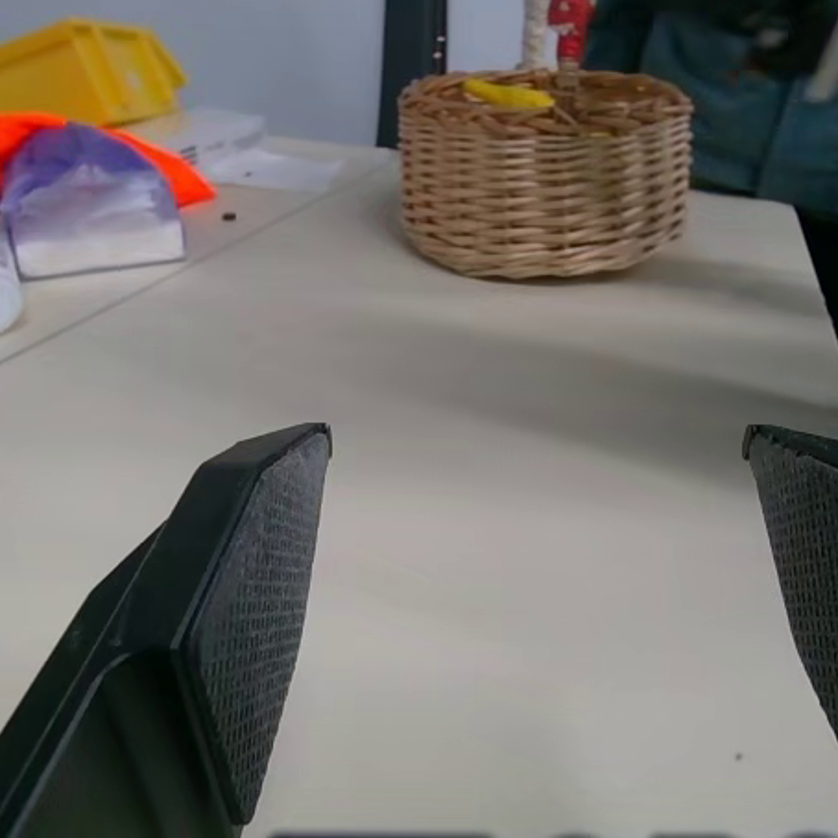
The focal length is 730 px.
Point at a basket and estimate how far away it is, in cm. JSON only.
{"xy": [547, 172], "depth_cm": 42.4}
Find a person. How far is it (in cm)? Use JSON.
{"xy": [766, 100], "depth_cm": 71.5}
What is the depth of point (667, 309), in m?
0.43
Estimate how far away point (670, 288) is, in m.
0.46
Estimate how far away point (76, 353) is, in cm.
34.4
